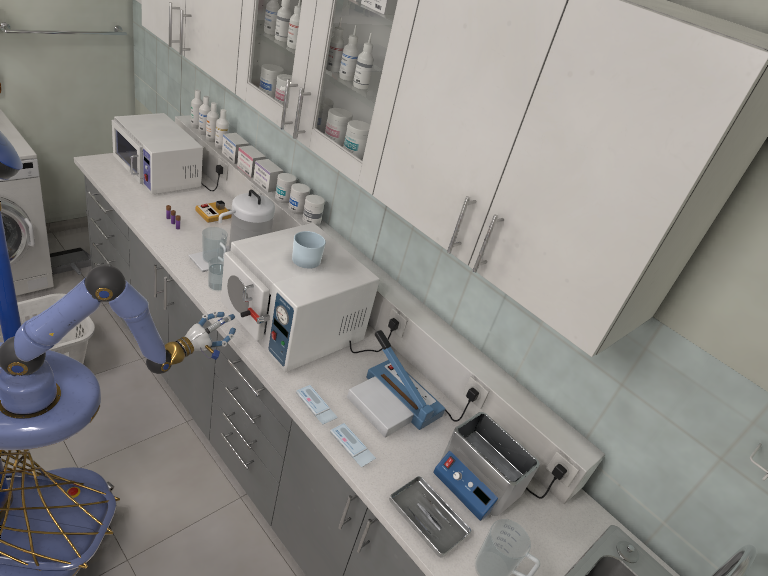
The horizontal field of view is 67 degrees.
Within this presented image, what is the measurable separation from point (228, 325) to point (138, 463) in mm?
972

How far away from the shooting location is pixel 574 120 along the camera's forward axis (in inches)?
48.83

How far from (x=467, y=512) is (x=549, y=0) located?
1361 millimetres

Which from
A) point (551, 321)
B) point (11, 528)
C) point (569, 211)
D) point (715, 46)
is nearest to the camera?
point (715, 46)

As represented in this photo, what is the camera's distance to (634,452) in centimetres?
172.1

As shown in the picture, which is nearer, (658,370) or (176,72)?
(658,370)

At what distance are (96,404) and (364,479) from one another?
0.842m

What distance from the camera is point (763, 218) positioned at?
1.323m

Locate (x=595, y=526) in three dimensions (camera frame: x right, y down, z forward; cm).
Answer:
(64.7, 72.9, 178.0)

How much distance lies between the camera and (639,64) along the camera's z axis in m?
1.116

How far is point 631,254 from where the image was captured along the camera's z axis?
1226mm

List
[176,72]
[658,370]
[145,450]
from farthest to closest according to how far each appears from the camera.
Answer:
1. [176,72]
2. [145,450]
3. [658,370]

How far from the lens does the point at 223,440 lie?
8.130 feet

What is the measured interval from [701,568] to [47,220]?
389.0 centimetres

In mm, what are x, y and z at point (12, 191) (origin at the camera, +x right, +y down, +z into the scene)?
(-1858, -483, 2911)

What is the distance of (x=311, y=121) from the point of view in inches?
74.51

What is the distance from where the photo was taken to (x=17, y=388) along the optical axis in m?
1.588

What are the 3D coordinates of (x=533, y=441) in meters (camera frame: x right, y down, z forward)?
(0.472, 0.485, 1.839)

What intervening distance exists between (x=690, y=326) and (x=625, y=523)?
2.304 ft

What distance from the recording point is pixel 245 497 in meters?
2.596

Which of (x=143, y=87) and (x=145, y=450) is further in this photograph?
(x=143, y=87)

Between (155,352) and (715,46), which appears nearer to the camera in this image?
(715,46)

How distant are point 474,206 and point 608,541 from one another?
1.092 meters
